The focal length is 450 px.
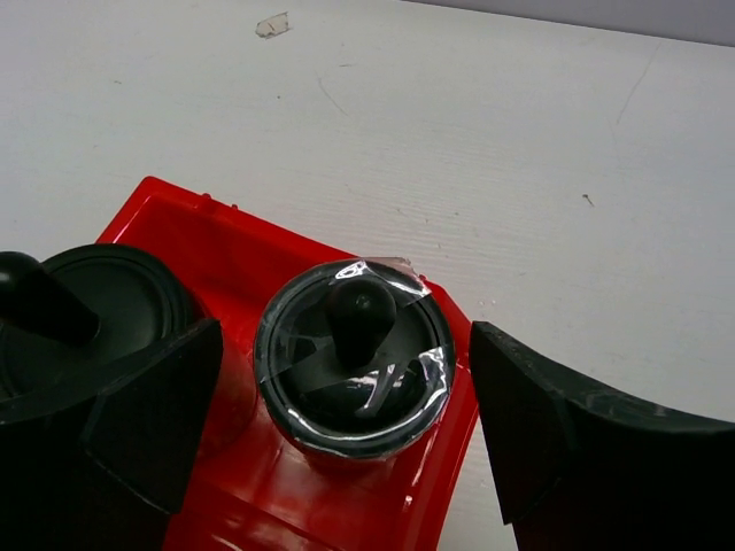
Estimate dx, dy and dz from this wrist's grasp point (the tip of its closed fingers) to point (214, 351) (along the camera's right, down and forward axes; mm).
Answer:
(-41, 6, -5)

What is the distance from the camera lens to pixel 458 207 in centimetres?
29.1

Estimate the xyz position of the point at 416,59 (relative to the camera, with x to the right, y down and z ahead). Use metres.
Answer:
(0.044, -0.169, 0.343)

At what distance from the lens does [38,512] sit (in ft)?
0.227

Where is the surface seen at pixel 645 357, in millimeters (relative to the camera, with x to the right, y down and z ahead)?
(164, 44, 255)

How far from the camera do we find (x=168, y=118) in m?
0.312

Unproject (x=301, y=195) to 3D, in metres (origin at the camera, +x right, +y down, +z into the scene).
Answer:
(-0.037, -0.054, 0.290)

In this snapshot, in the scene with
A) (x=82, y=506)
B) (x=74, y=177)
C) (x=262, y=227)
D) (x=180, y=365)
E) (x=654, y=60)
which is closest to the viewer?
(x=82, y=506)

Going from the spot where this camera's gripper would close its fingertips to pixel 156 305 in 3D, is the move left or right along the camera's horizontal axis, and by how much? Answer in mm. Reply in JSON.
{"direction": "left", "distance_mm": 54}

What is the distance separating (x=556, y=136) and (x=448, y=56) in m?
0.103

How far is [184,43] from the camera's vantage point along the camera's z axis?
13.45 inches

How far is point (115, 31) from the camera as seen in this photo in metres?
0.344

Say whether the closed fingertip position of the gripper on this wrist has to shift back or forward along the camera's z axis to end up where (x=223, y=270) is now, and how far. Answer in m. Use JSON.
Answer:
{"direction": "forward", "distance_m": 0.084}

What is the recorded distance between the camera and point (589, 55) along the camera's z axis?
0.352 meters

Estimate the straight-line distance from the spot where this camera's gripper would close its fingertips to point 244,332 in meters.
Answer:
0.118

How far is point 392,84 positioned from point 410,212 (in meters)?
0.111

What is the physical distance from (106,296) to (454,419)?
5.73 inches

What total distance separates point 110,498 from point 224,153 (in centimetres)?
25.3

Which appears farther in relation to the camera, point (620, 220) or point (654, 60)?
point (654, 60)

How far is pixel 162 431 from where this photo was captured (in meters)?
0.108

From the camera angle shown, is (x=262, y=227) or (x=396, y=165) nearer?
(x=262, y=227)

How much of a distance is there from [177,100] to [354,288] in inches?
11.15

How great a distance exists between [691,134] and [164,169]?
372 mm

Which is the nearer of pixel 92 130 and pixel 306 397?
pixel 306 397

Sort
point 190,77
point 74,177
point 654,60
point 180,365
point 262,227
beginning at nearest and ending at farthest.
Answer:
point 180,365, point 262,227, point 74,177, point 190,77, point 654,60

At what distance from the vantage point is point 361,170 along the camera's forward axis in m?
0.300

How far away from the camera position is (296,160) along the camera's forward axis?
30.1 centimetres
